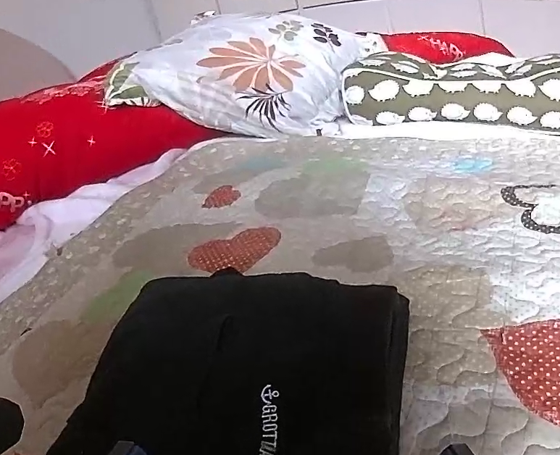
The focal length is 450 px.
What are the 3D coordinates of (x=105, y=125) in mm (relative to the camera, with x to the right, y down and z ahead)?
(-314, -198, 765)

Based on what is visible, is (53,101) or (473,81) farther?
(53,101)

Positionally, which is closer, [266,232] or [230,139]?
[266,232]

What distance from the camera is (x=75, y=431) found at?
0.223m

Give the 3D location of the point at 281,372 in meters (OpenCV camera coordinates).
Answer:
(0.001, 0.077, 0.229)

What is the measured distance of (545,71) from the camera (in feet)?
1.806

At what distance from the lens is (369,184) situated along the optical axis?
1.641ft

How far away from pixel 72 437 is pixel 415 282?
259 millimetres

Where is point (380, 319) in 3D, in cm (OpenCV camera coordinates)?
(6.0, 5.3, 25.6)

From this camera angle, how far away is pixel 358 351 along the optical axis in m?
0.235

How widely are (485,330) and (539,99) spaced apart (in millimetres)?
460

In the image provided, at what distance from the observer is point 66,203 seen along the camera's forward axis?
2.297ft

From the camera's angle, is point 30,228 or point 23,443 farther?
point 30,228

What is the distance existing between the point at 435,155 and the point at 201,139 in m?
0.432

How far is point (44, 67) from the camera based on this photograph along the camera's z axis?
1.629 metres

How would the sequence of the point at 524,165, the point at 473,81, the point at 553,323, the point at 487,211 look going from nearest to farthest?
the point at 553,323 → the point at 487,211 → the point at 524,165 → the point at 473,81

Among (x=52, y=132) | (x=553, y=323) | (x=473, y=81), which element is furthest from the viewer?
(x=52, y=132)

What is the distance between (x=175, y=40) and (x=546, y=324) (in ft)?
2.699

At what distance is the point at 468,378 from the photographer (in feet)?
0.764

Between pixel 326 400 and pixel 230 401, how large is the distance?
0.050 m

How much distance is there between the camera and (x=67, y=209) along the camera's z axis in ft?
2.230

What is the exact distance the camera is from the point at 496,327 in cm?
26.2

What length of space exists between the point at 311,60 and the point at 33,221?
22.84 inches
